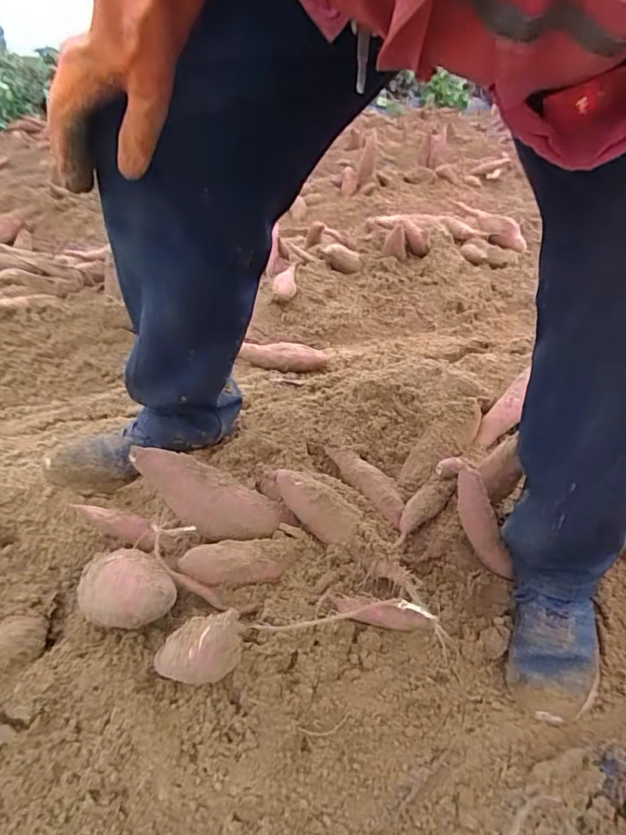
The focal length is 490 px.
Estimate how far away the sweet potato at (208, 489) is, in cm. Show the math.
Opposite edges: (133, 450), (277, 529)
Actual span ≈ 19.6 cm
Apparent span = √((277 − 133)² + (529 − 450)²) = 164 px
Distance = focal length × actual span / apparent span = 490 × 19.6 / 164 = 58.6 cm
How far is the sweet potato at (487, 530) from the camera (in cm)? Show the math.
Opposite edges: (463, 466), (499, 577)
Actual span ≈ 14.5 cm
Apparent span = √((499 − 463)² + (577 − 466)²) = 117 px
Distance = focal length × actual span / apparent span = 490 × 14.5 / 117 = 60.7 cm
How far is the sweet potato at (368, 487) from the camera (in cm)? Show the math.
Opposite edges: (325, 445), (401, 517)
Actual span ≈ 14.5 cm
Apparent span = √((401 − 325)² + (517 − 445)²) = 105 px
Distance = focal length × actual span / apparent span = 490 × 14.5 / 105 = 67.7 cm
